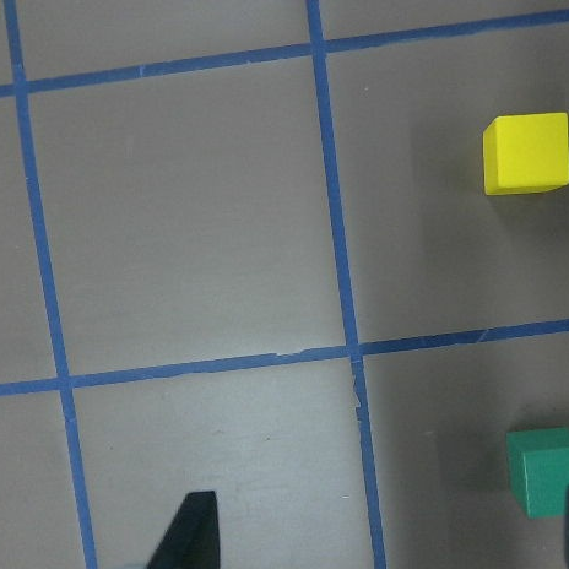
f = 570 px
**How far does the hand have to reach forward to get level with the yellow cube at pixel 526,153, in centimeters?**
24.9cm along the approach axis.

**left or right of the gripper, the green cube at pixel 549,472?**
Right, I think.

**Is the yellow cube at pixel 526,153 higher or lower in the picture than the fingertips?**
The yellow cube at pixel 526,153 is higher in the picture.

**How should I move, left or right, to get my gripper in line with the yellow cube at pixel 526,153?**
Right, that's it.

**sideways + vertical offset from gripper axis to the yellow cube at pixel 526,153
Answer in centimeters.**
Move 11.2cm right and 12.9cm up.

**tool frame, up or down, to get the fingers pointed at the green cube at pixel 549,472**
Go down.

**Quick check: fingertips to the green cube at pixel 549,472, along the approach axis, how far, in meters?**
The green cube at pixel 549,472 is 0.239m ahead.

